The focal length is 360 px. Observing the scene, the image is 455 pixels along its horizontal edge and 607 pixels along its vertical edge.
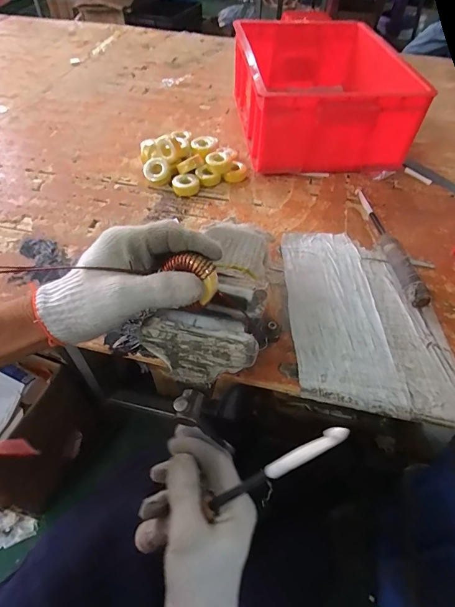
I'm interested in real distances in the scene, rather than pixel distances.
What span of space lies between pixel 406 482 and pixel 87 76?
1.377m

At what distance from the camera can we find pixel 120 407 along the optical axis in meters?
1.141

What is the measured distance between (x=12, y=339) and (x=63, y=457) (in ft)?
2.927

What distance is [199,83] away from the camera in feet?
3.302

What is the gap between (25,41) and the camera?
121.7cm

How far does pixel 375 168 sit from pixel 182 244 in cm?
55.6

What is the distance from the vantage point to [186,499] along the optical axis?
30.8cm

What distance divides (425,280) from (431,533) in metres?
0.531

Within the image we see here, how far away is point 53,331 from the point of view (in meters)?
0.309

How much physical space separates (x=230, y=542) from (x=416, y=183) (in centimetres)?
69.4

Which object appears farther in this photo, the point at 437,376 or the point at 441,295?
the point at 441,295

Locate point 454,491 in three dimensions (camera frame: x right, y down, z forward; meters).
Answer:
(0.410, 0.338, 0.656)

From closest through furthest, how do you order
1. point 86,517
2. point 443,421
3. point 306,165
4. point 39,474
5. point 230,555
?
point 230,555
point 443,421
point 86,517
point 306,165
point 39,474

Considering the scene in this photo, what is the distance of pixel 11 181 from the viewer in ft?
2.298

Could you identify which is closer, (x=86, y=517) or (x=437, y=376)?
(x=437, y=376)

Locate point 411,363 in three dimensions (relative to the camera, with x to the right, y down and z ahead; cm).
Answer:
(22.7, 7.4, 44.9)

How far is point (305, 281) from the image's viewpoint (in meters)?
0.533

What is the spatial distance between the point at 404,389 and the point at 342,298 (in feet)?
0.482

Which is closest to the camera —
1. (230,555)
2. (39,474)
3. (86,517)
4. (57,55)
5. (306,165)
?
(230,555)

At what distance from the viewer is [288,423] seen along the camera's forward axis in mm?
1075

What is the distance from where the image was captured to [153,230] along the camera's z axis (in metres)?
0.318

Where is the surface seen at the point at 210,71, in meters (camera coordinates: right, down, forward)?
(-0.050, -0.674, 1.058)

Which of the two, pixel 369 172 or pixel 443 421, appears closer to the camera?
pixel 443 421
